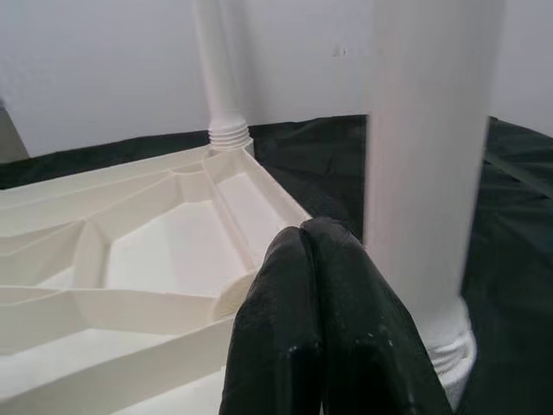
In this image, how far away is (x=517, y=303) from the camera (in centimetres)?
20.0

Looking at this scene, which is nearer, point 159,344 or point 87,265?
point 159,344

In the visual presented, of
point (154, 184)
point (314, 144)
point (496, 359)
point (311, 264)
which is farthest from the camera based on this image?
point (314, 144)

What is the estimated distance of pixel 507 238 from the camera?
0.262 meters

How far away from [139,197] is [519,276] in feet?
1.058

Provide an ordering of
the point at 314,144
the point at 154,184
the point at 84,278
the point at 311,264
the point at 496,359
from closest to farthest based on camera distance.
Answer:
the point at 311,264 → the point at 496,359 → the point at 84,278 → the point at 154,184 → the point at 314,144

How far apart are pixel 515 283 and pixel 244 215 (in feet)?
0.680

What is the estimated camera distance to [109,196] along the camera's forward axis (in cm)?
35.6

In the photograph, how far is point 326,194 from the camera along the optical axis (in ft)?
1.171

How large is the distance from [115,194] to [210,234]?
0.385 feet

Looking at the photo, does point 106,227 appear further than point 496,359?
Yes

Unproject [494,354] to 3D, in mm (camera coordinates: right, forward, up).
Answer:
(110, 173, -75)

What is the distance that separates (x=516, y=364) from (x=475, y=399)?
0.102 feet

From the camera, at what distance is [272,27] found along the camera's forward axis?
20.36 inches

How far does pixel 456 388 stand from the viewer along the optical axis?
0.525ft

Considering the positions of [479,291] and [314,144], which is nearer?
[479,291]

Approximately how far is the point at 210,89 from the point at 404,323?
0.367 m

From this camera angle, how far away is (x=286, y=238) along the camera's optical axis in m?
0.084

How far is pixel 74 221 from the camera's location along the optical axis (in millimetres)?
311

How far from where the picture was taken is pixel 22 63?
1.727 ft

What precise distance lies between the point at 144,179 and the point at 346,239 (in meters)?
0.331

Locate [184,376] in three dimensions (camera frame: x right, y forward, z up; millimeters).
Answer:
(-48, 183, -91)

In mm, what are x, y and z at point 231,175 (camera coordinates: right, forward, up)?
(-49, 385, 30)
